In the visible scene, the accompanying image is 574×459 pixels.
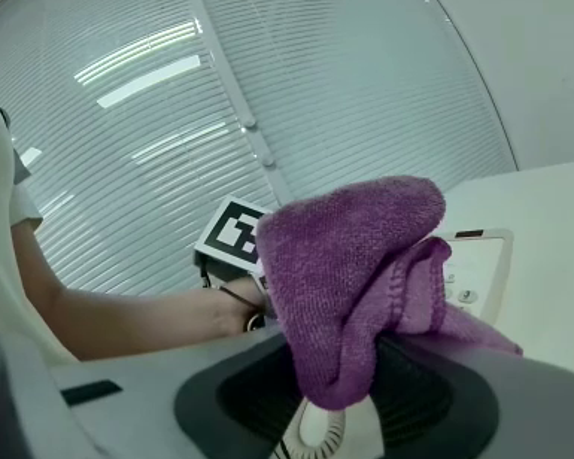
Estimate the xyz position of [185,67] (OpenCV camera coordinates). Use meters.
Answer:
(-0.296, -0.426, 0.521)

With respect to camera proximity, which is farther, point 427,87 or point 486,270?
point 427,87

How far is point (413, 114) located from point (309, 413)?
85.4cm

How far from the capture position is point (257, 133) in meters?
0.536

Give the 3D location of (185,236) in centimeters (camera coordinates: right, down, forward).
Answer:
(-24.7, 1.9, 54.8)

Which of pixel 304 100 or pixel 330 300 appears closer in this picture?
pixel 330 300

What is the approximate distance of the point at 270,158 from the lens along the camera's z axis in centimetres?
54.1

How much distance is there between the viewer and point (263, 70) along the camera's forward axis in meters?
0.561

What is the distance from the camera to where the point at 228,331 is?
0.206 metres

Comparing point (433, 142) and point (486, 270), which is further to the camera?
point (433, 142)

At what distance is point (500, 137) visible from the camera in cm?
73.4

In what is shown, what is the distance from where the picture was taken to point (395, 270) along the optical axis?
78mm

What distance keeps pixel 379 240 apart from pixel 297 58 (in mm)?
717

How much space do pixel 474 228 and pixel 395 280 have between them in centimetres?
43.8

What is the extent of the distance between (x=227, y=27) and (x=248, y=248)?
0.717m

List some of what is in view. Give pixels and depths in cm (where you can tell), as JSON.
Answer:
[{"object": "purple cloth", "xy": [349, 280], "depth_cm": 7.6}, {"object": "coiled cord", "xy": [312, 440]}]

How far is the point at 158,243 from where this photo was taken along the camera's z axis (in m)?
0.537

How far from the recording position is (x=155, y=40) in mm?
500
